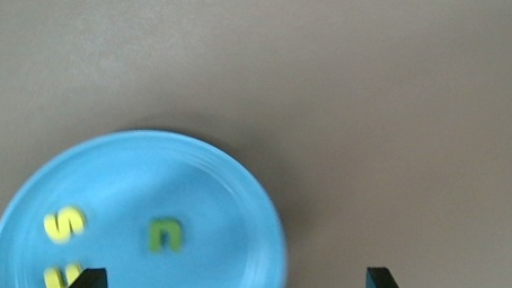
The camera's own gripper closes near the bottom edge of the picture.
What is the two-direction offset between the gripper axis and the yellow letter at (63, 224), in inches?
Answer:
left by 5.1 inches and down by 1.1 inches
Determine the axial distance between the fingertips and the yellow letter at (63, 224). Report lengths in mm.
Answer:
133 millimeters
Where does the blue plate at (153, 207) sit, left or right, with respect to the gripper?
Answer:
left
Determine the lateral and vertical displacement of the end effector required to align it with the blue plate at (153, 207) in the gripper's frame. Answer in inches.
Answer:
left by 2.8 inches and down by 0.8 inches
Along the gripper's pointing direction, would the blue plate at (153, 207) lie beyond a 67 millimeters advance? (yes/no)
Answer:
yes
